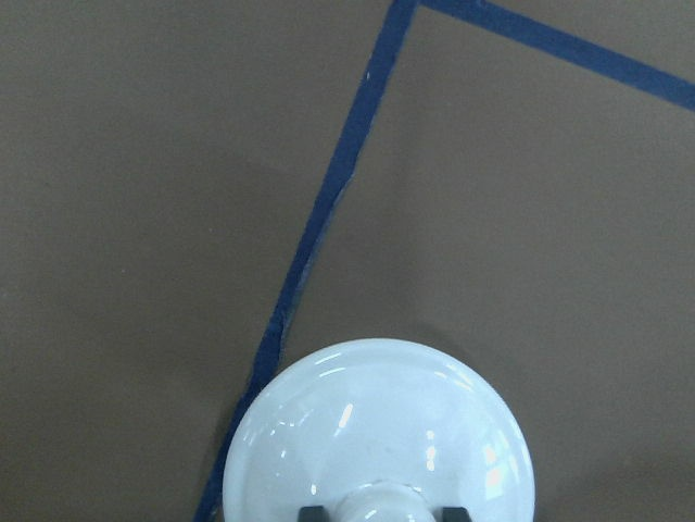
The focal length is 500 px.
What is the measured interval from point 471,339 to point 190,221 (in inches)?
4.61

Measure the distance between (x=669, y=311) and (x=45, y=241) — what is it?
0.791 feet

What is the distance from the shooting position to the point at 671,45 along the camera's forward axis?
188 mm

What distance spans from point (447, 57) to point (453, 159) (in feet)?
0.126

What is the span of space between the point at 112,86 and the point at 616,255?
20.3cm

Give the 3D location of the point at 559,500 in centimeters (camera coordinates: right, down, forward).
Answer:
(8.1, 9.1, 19.3)

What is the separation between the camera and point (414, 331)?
0.634ft

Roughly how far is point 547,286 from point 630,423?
0.201ft

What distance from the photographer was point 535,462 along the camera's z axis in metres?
0.193

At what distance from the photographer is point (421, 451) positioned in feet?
0.578

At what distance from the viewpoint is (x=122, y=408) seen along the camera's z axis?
7.71 inches

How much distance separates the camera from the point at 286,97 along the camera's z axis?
19.3 cm

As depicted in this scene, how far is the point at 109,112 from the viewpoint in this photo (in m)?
0.195

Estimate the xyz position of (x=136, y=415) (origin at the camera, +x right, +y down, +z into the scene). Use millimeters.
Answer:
(-82, 59, 196)

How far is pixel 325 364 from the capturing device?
0.178 metres

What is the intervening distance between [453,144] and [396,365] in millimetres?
85

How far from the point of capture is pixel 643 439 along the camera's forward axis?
19.1 centimetres

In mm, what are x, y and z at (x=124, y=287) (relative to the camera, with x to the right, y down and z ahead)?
(-86, 9, 195)
